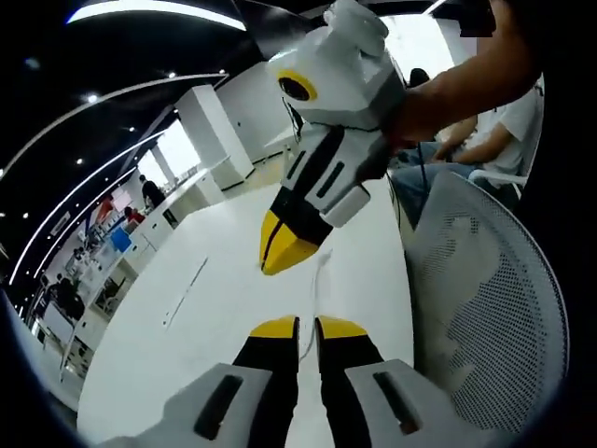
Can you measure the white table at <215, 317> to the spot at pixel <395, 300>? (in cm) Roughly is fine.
My estimate is 38 centimetres.
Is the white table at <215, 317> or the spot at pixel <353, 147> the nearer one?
the spot at pixel <353, 147>
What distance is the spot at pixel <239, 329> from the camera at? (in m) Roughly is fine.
Around 0.34 metres.
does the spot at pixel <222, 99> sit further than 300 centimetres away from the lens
Yes.
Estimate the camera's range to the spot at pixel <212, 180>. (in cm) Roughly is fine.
The spot at pixel <212, 180> sits about 316 centimetres away.
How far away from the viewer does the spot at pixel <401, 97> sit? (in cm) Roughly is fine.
The depth is 11 centimetres.
